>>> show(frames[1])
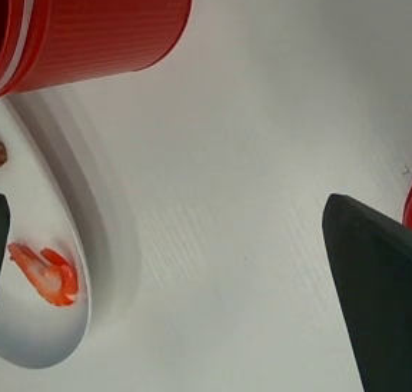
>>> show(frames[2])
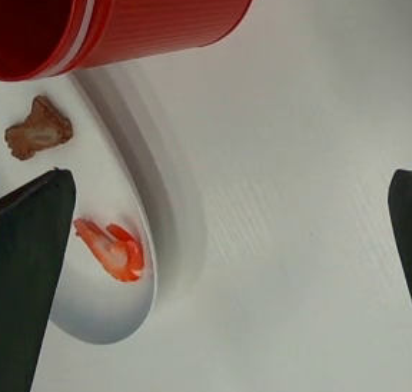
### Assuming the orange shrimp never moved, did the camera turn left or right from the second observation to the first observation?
Right

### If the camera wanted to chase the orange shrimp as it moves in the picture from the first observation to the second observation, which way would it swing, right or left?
Right

